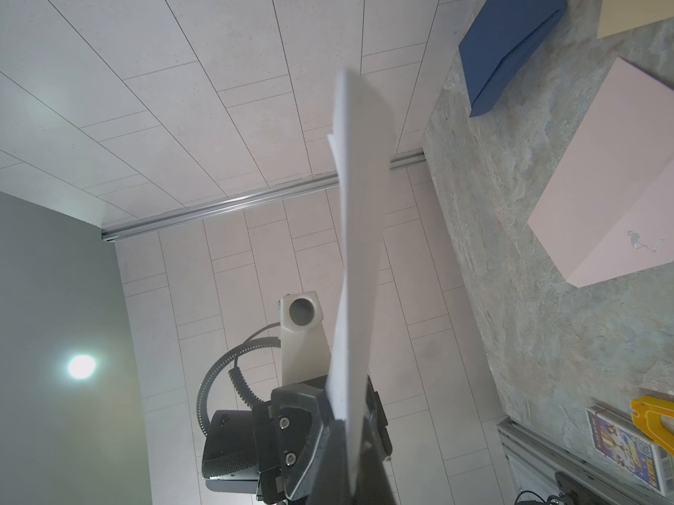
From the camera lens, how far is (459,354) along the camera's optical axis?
29.97 inches

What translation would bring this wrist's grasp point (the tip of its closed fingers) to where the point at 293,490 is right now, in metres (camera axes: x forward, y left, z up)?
(0.112, 0.036, -0.110)

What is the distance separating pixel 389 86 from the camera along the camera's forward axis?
61.2cm

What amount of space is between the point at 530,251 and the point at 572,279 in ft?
0.279

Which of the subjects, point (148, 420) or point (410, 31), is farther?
point (148, 420)

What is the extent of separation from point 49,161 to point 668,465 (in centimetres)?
105.5

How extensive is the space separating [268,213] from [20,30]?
55.0 cm

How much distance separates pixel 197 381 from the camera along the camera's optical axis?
798 millimetres

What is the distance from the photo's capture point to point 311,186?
0.866m

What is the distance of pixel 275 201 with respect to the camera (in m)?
0.883

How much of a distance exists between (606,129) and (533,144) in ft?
0.361

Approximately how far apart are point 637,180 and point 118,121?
75.7 cm

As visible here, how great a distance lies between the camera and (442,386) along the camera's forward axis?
0.749 m

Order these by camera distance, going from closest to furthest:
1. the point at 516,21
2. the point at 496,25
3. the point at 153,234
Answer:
the point at 516,21 < the point at 496,25 < the point at 153,234

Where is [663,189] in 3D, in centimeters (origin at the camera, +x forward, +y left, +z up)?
(26.4, -31.7, 5.7)

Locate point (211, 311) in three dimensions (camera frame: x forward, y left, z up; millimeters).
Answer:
(834, 365, -162)

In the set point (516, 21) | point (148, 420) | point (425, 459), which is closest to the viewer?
point (516, 21)

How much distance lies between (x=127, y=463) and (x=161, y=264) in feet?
1.594

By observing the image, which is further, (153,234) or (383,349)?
(153,234)

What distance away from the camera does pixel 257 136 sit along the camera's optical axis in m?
0.654

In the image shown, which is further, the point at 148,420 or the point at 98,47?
the point at 148,420

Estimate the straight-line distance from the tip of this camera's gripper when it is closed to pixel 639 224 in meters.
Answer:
0.386

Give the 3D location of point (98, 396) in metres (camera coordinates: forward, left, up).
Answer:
(0.688, 0.574, -0.324)

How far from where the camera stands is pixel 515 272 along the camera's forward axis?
1.695ft

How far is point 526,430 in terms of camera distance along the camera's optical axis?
1.988 feet

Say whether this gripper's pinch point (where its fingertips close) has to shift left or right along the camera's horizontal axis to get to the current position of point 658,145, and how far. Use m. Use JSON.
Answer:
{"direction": "right", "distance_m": 0.303}

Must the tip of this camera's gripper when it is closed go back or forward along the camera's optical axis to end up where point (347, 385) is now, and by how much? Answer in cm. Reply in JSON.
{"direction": "back", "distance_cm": 2.5}
